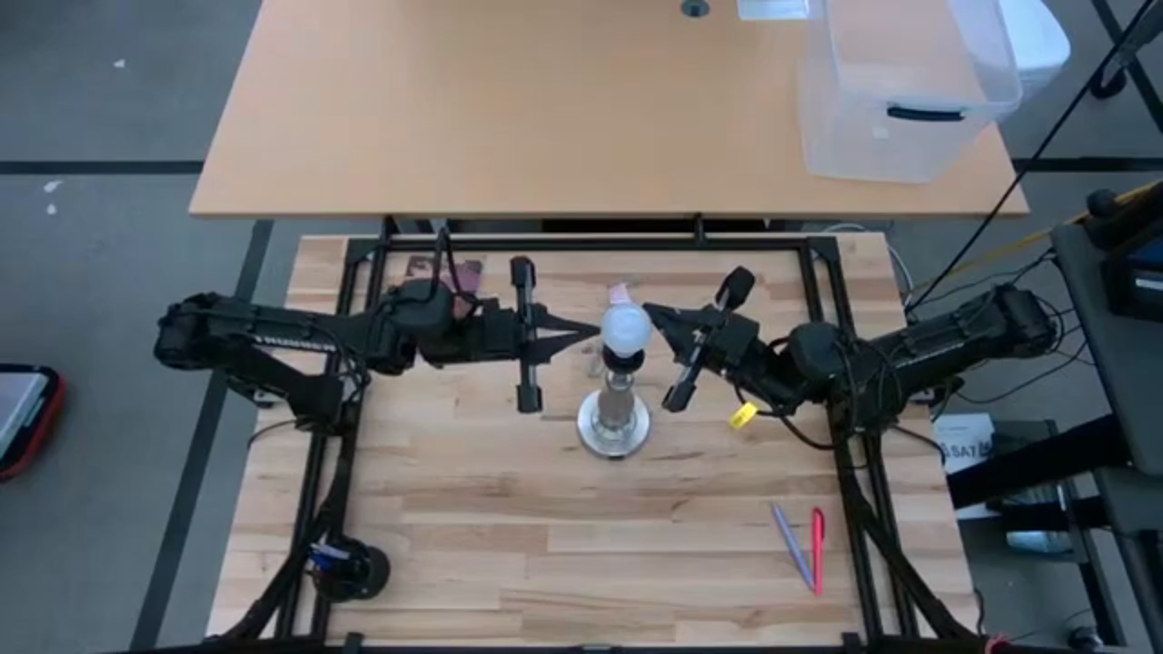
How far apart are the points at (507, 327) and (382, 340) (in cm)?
17.0
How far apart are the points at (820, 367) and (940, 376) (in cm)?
33.2
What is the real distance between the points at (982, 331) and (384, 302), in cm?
66.2
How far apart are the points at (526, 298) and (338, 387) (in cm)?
42.8
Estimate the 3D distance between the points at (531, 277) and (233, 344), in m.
0.353
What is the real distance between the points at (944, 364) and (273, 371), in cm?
93.0
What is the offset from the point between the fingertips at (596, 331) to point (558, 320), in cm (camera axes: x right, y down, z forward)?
-4.4, -1.3, -0.6
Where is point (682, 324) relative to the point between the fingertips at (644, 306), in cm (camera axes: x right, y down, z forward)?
4.6, 2.2, 0.4
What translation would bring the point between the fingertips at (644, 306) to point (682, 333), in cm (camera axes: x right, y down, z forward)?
4.2, 3.2, -2.1
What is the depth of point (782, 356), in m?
0.628
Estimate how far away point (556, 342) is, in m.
0.666
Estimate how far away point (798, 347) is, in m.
0.598
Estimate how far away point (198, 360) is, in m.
0.675
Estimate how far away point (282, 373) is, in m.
0.834
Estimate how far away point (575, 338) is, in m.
0.667
